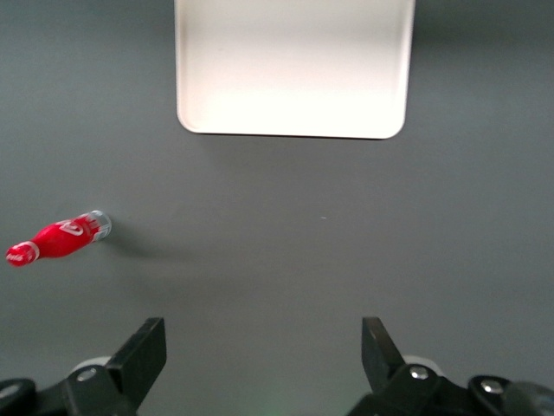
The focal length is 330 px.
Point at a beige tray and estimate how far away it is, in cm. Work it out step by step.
Pixel: (318, 68)
Edges: (177, 69), (408, 69)
Size in pixels = 408 − 177 = 231 px
Actual size ≈ 38.5 cm
Distance from the camera = focal length × actual size / size in pixels = 330 × 38.5 / 231 = 55.0 cm
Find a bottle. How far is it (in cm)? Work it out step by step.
Pixel: (61, 238)
Edges: (6, 260), (109, 219)
Size in pixels = √((109 − 6)² + (260 − 219)²) = 111 px
Actual size ≈ 17.9 cm
Distance from the camera = focal length × actual size / size in pixels = 330 × 17.9 / 111 = 53.2 cm
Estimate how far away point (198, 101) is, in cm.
56.3
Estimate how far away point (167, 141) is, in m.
0.576
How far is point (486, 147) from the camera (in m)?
0.576
